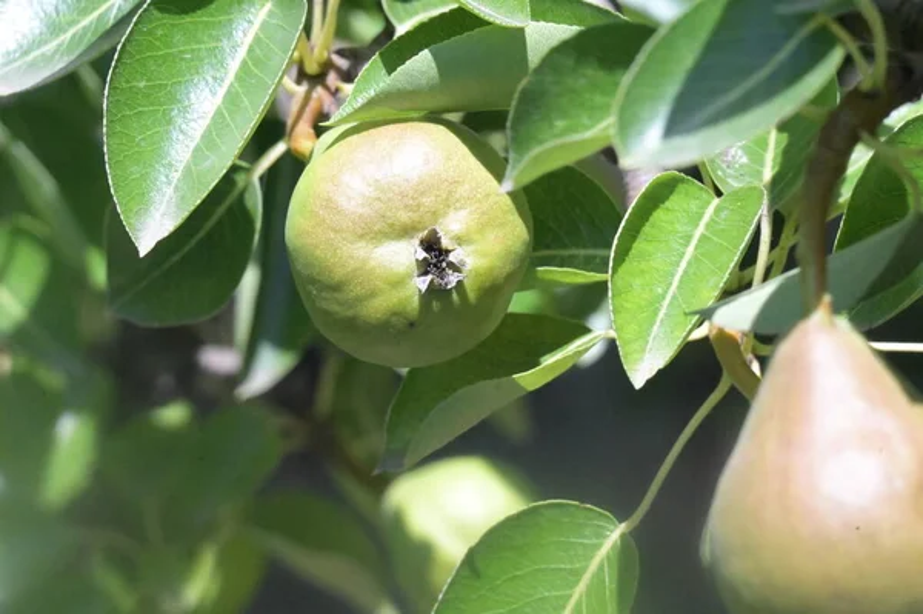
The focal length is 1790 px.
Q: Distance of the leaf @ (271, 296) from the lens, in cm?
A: 55.6 cm
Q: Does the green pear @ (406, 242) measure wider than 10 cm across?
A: No
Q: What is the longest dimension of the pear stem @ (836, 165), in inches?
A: 2.1 in
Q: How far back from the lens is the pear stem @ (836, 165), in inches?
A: 14.6 in
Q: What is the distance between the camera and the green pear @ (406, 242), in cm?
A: 42.1 cm
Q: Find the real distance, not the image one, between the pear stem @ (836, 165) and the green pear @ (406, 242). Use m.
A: 0.104 m
